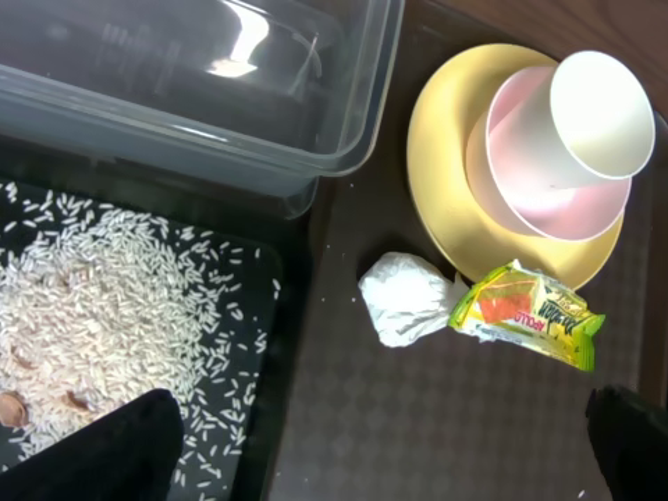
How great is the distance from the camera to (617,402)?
81 mm

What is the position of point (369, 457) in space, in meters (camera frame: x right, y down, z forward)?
(0.022, 0.126, 0.273)

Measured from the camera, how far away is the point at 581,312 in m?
0.291

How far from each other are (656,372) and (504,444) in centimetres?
14.4

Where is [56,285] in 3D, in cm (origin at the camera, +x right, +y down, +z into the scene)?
(-14.0, 1.8, 24.4)

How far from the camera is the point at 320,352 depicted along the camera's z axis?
273mm

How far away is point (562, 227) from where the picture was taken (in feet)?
0.952

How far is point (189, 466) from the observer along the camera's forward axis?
249 mm

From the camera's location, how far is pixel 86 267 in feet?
0.816

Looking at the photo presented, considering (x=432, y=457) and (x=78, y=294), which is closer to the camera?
(x=78, y=294)

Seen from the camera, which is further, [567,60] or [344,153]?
[567,60]

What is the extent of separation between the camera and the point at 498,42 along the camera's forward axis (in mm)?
337

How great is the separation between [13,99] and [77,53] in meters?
0.103

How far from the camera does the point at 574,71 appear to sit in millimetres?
240

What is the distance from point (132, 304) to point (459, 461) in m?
0.222

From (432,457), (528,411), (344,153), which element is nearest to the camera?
(344,153)

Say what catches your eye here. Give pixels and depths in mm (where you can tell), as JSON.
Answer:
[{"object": "white cup", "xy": [601, 113], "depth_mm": 255}, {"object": "wrapper", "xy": [529, 313], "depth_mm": 283}, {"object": "white bowl", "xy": [544, 202], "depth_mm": 301}, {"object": "rice", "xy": [86, 320], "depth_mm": 244}, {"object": "yellow plate", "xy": [448, 209], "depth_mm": 305}, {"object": "clear tub", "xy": [142, 70]}]

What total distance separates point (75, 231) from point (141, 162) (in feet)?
0.163
